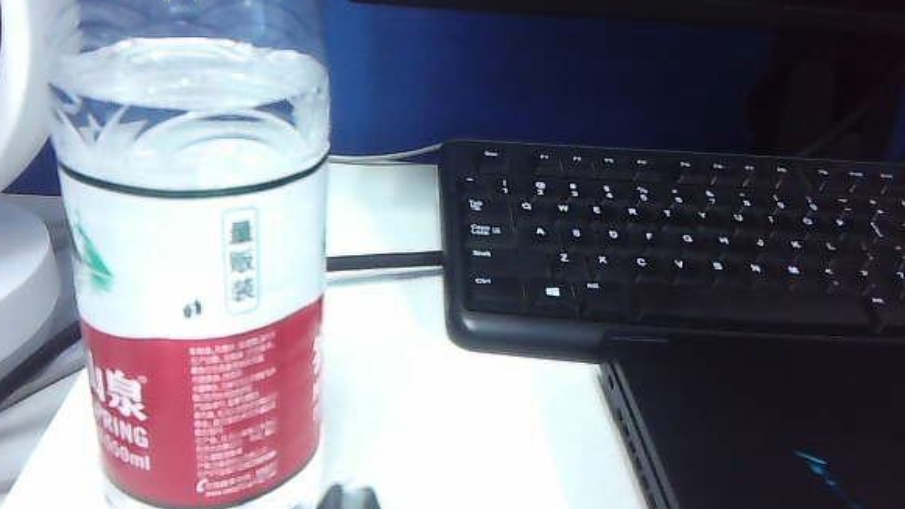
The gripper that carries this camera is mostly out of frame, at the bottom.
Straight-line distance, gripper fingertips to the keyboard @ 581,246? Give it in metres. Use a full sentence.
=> The Euclidean distance from the gripper fingertips to the keyboard @ 581,246 is 0.273 metres.
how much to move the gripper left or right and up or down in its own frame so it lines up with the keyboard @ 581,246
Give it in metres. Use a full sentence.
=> To line the gripper up with the keyboard @ 581,246 in its own frame, it should move 0.088 metres right and 0.107 metres down.
